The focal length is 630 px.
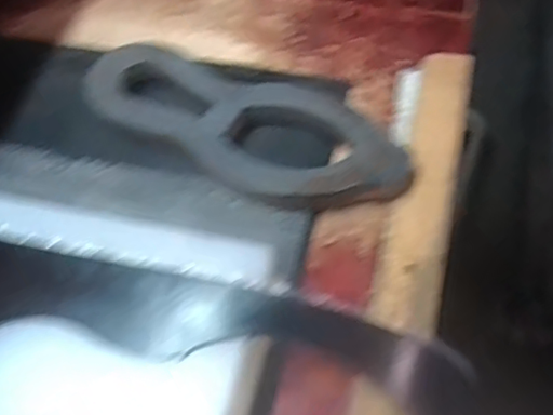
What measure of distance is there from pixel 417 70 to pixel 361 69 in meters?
0.045

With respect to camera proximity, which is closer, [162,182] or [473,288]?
[162,182]

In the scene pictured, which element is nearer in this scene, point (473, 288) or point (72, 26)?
point (72, 26)

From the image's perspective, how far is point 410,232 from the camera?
0.408 meters

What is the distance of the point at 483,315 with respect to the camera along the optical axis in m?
1.227

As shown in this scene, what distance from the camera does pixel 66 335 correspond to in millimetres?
346

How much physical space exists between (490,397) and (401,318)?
0.992 metres

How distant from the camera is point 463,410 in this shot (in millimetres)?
1249

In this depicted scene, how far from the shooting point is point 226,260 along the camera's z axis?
372mm

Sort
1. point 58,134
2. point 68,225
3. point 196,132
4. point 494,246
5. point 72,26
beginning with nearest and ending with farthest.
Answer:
point 68,225, point 196,132, point 58,134, point 72,26, point 494,246

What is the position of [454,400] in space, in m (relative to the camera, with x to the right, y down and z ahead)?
(0.352, 0.382, 1.252)

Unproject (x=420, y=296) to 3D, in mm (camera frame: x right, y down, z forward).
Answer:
(86, 53, 375)

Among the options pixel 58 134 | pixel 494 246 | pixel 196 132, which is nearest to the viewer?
pixel 196 132

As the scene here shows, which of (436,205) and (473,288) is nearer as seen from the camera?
(436,205)

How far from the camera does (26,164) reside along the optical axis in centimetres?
47.0

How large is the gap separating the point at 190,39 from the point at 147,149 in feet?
0.393

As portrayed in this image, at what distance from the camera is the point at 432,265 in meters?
0.387

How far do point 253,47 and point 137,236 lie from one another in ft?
0.713

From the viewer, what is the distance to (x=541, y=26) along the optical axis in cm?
155.0

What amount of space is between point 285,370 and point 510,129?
1.369 metres

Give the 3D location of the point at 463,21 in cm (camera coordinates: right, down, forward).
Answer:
(15.6, -15.6, 52.7)

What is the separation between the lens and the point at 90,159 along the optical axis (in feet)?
1.553
